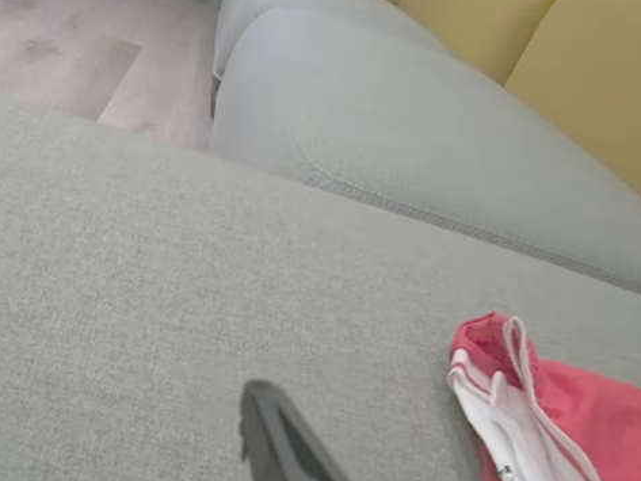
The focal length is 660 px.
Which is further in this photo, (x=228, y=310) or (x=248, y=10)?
(x=248, y=10)

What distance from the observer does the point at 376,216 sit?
1.610ft

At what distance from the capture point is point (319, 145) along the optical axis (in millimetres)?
766

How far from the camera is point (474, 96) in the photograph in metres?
1.251

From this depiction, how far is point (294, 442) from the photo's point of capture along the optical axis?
3.64 inches

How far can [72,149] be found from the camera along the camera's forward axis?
15.66 inches

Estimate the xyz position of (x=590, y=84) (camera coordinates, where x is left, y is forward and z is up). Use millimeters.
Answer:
(-470, 1469, 274)

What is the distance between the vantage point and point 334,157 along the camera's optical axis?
0.747 meters

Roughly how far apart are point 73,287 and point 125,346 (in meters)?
0.039

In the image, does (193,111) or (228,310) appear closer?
(228,310)

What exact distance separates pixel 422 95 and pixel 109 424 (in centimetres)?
92.2

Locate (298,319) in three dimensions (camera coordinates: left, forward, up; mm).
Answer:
(9, 319, -36)

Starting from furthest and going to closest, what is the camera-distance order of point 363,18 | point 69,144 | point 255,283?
1. point 363,18
2. point 69,144
3. point 255,283

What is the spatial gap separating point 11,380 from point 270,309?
0.440ft

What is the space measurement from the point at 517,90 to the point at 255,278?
58.58 inches

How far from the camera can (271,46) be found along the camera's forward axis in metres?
1.279

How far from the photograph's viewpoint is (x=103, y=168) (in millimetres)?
390

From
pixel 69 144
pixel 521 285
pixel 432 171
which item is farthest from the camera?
pixel 432 171

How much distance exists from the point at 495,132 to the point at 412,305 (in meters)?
0.690

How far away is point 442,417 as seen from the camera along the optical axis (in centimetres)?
29.7

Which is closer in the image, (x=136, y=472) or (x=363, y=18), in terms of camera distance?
(x=136, y=472)

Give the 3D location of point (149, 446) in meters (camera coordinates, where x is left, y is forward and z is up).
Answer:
(0.055, 0.216, -0.069)

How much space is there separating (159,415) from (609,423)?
0.582 ft
